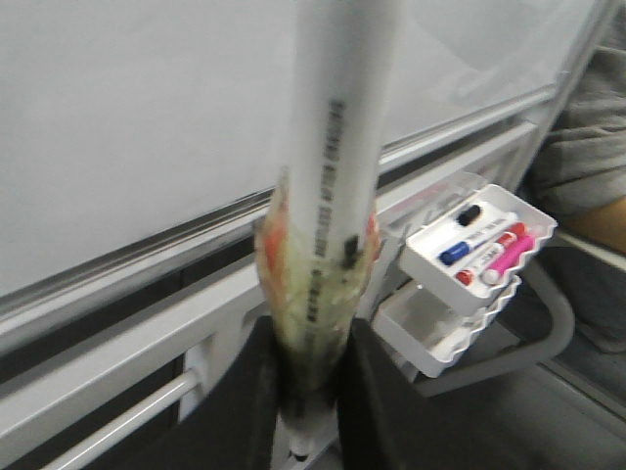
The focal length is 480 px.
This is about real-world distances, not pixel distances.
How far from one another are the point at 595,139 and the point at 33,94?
0.631m

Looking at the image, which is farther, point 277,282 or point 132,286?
point 132,286

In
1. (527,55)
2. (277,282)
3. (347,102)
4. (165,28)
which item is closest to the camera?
(347,102)

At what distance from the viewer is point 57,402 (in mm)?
179

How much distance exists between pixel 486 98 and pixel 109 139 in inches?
12.38

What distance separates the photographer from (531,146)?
1.880 feet

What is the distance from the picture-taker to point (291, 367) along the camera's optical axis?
10.3 centimetres

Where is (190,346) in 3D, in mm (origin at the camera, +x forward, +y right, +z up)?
(229, -58, -62)

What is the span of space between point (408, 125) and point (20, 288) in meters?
0.221

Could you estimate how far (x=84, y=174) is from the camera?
142mm

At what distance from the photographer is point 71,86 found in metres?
0.126

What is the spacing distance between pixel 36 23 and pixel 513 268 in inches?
17.01

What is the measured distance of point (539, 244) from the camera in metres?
0.506

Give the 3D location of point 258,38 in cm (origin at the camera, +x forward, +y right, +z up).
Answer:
(16.5, -1.9, 6.0)

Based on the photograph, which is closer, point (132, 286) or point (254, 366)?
point (254, 366)

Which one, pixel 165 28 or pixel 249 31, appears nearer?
pixel 165 28

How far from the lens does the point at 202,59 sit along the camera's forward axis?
0.498 feet

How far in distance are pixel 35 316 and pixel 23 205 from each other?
4.0 centimetres

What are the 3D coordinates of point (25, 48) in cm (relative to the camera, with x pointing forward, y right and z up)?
(11.3, -6.7, 3.9)

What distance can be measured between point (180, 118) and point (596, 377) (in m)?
0.853

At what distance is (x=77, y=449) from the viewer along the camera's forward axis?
0.708ft

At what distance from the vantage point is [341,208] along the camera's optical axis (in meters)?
0.079

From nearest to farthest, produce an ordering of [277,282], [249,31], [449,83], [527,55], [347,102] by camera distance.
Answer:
[347,102] < [277,282] < [249,31] < [449,83] < [527,55]
